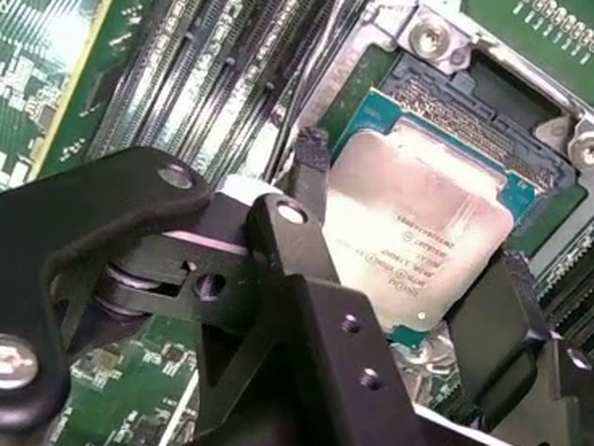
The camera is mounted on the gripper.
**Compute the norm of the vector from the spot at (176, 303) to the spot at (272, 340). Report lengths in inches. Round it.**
Around 1 inch.

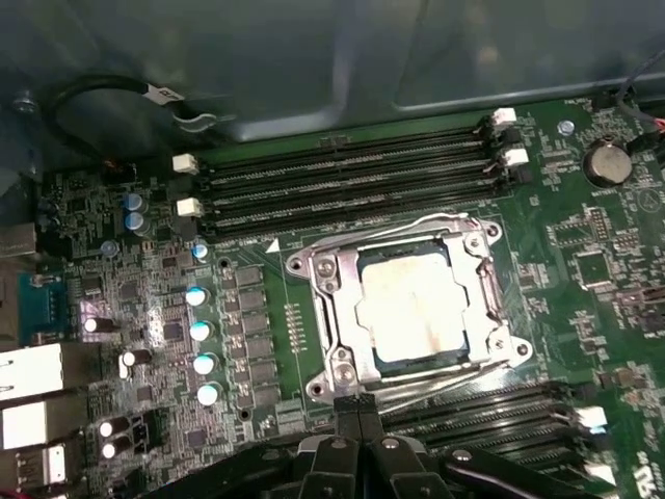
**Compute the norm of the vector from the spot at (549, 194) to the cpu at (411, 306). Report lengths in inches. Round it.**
Around 4 inches.

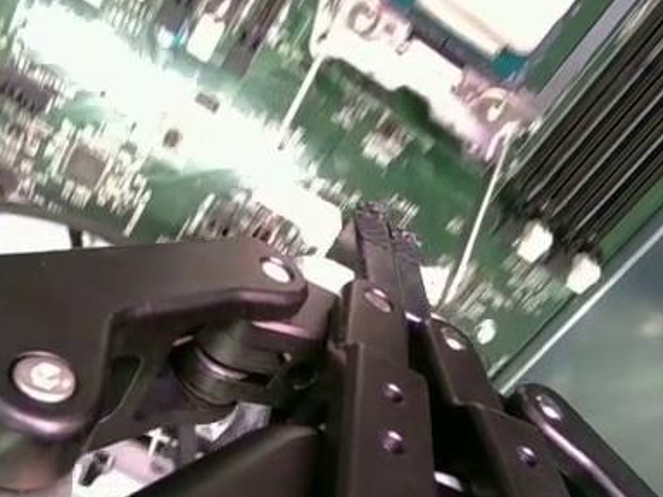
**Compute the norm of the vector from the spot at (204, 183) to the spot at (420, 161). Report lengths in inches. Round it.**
Around 3 inches.

